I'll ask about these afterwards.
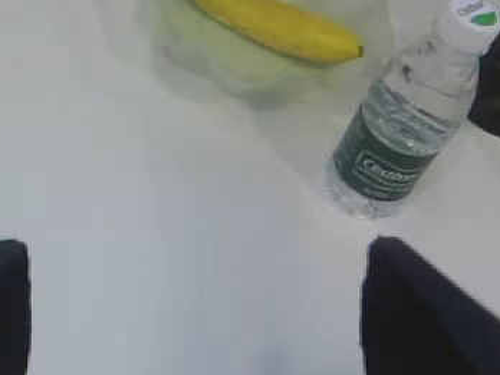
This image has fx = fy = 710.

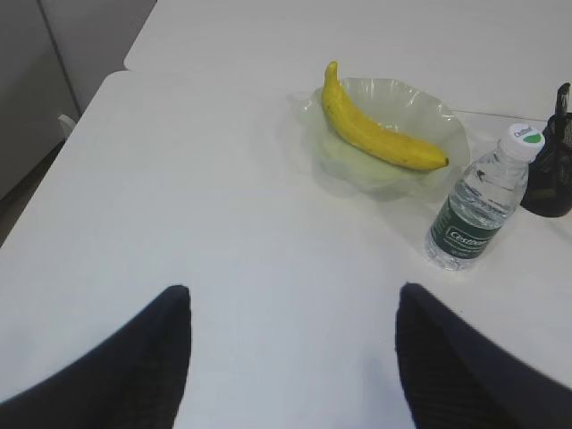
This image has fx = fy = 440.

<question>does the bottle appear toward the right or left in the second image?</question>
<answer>right</answer>
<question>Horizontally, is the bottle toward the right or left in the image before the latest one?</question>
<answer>right</answer>
